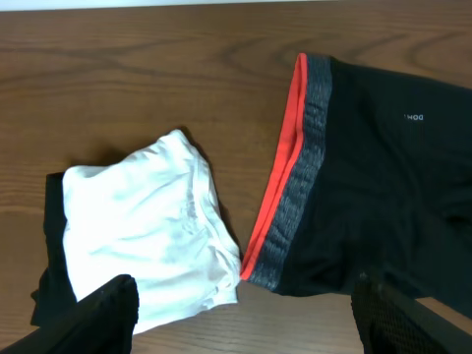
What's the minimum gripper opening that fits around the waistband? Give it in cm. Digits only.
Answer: 6.1
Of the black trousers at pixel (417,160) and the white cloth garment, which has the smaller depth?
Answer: white cloth garment
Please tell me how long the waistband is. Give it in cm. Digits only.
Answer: 34.0
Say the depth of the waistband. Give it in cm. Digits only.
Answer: 45.3
